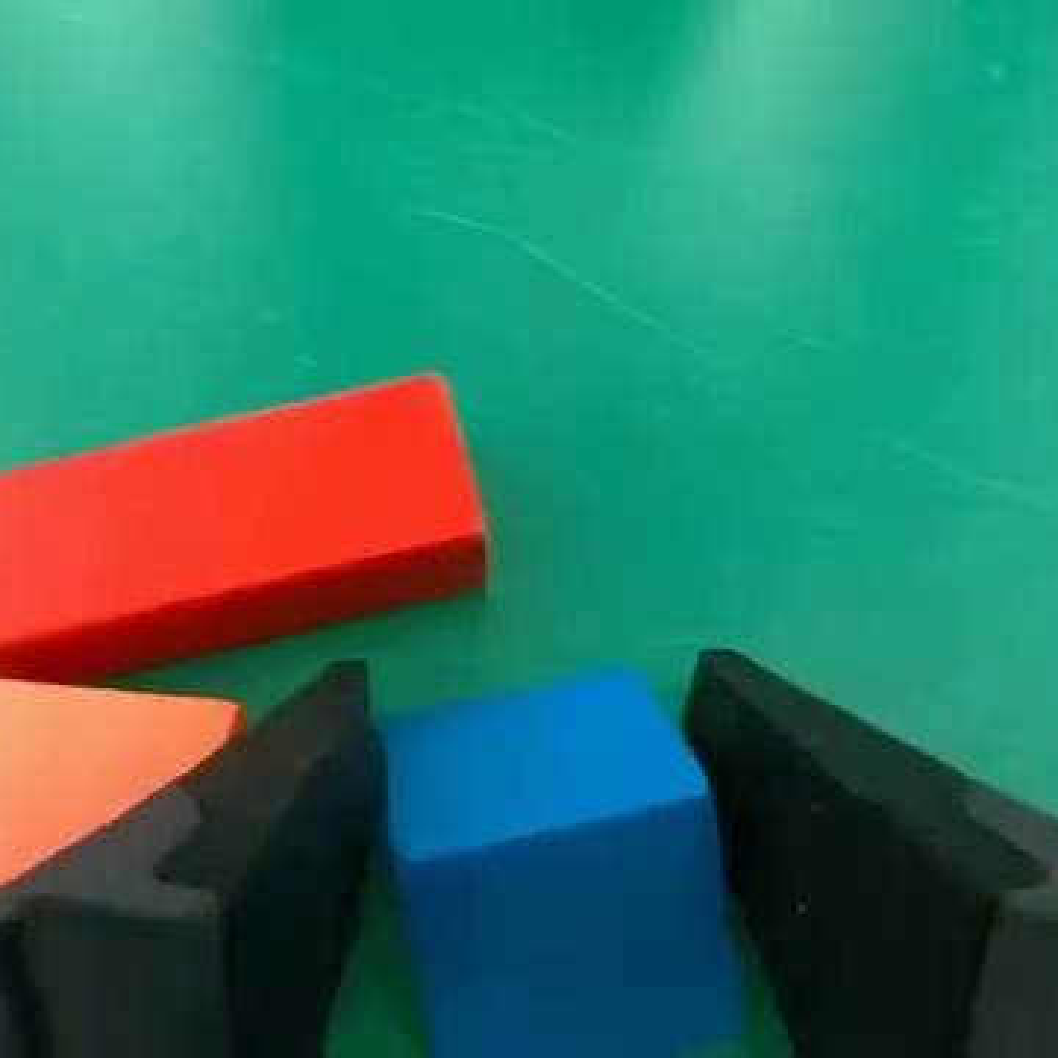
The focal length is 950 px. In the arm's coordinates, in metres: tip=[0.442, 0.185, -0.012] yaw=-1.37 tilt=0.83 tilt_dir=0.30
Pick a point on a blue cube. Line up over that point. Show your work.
Blue cube: pixel (542, 830)
Where the gripper would land: (530, 696)
Error right in the picture ≈ 0.001 m
Error up in the picture ≈ -0.016 m
Picture right, in the arm's axes = (cos(yaw), sin(yaw)) = (cos(-1.37), sin(-1.37)) = (0.199, -0.980)
Picture up, in the arm's axes = (-sin(yaw), cos(yaw)) = (0.980, 0.199)
Move = error right × picture right + error up × picture up = 0.001 × (0.199, -0.980) + (-0.016) × (0.980, 0.199) = (-0.015, -0.004) m
New position = tip + move = (0.442, 0.185) + (-0.015, -0.004) = (0.427, 0.181) m
Distance to move = √((-0.015)² + (-0.004)²) = 0.016 m
Lined up already (within 0.02 m)? 0.016 < 0.02, so yes
